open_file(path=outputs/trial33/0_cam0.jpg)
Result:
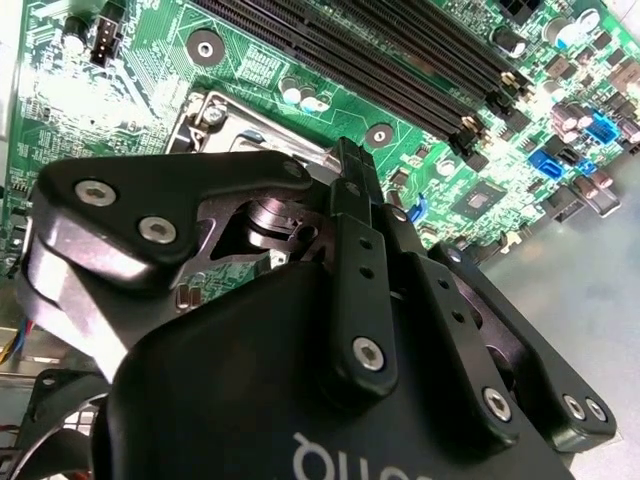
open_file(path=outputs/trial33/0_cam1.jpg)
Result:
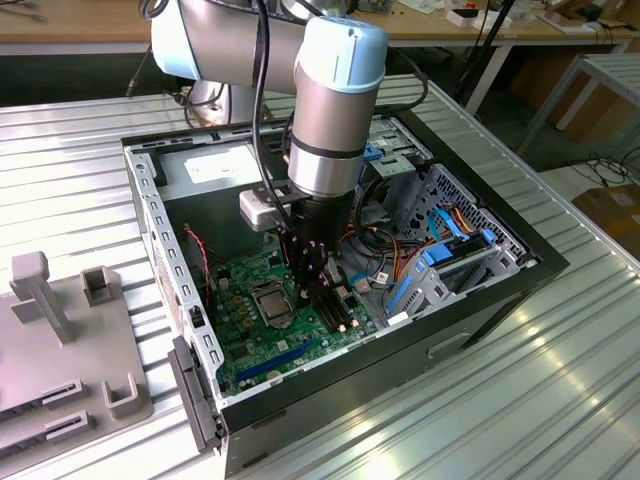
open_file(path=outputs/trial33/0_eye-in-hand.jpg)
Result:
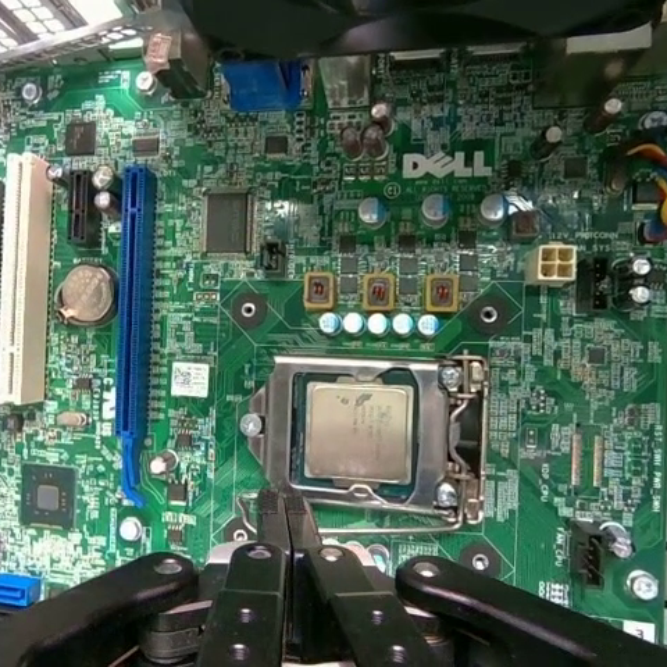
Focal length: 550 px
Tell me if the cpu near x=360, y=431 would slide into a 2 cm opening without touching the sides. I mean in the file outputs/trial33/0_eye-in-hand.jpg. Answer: No
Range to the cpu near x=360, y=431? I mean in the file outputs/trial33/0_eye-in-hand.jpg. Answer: Around 17.0 cm
